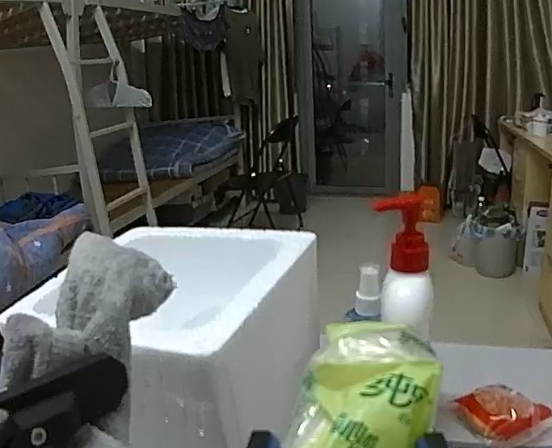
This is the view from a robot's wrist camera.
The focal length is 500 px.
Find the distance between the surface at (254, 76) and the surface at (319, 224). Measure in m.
1.28 m.
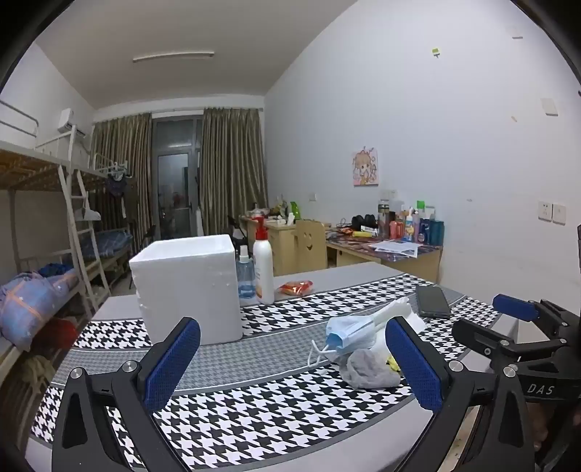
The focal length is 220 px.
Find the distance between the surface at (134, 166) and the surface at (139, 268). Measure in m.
3.87 m.
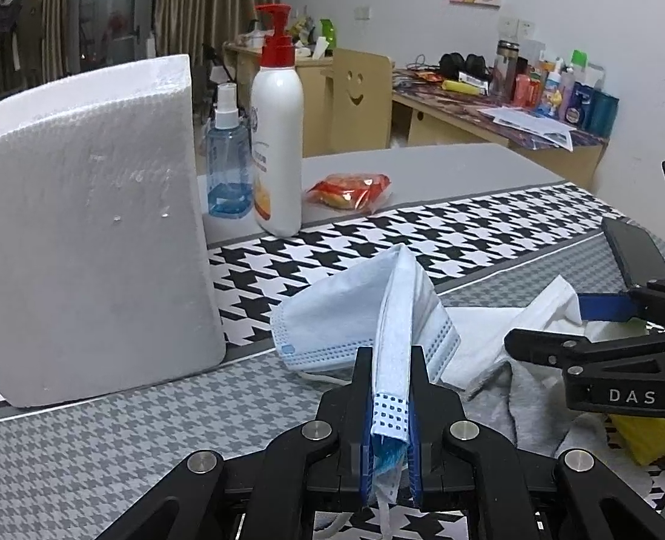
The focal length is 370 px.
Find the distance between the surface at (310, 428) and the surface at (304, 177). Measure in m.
0.38 m.
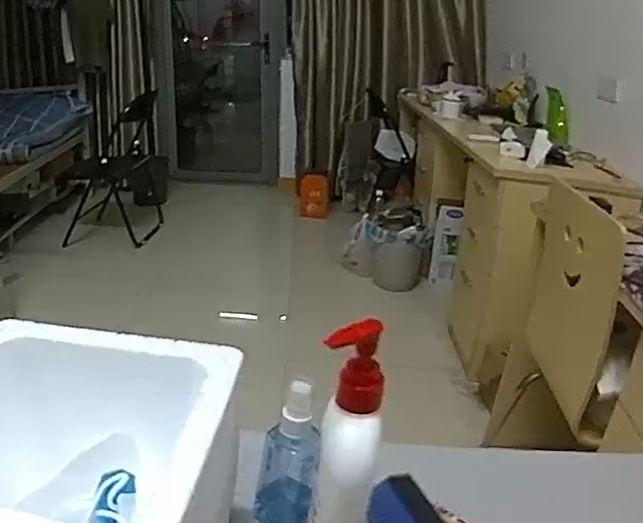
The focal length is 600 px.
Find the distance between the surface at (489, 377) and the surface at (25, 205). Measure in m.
2.50 m.
